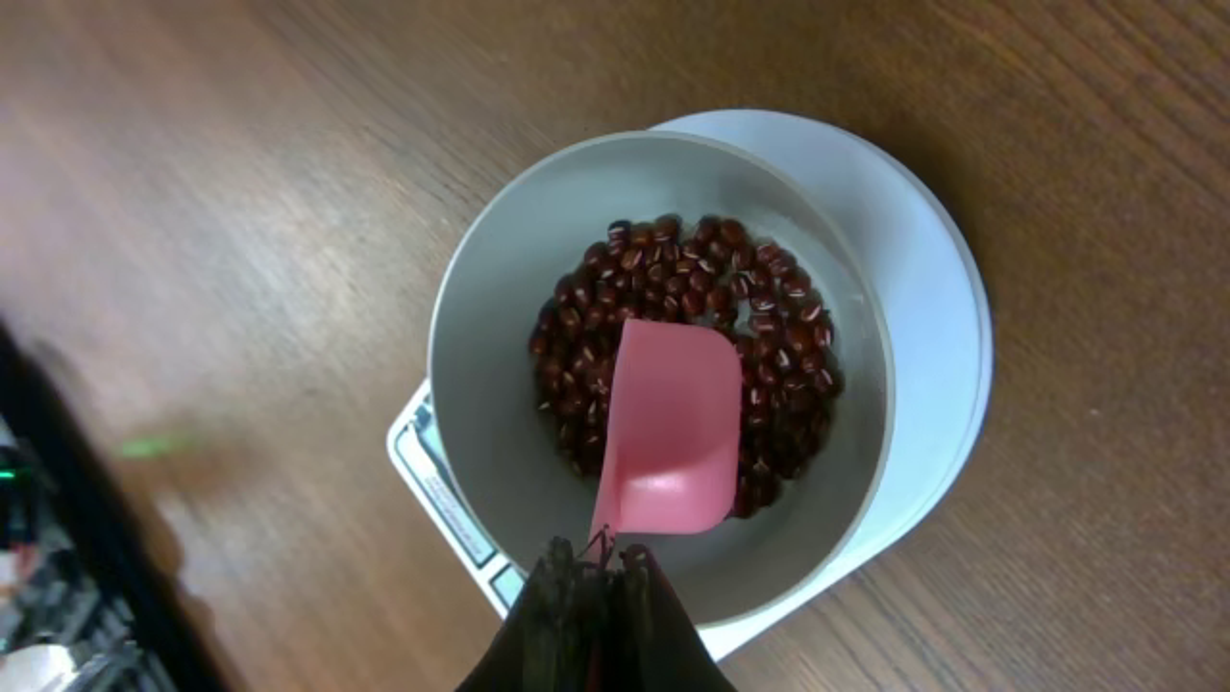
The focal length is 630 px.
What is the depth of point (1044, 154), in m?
0.183
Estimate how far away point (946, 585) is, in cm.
20.1
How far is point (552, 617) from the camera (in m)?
0.068
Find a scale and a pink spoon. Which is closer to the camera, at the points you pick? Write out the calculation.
Scale: at (890, 218), depth ≈ 16.5 cm
Pink spoon: at (677, 391), depth ≈ 11.4 cm
Comparison: 11.4 < 16.5
Closer to the camera: pink spoon
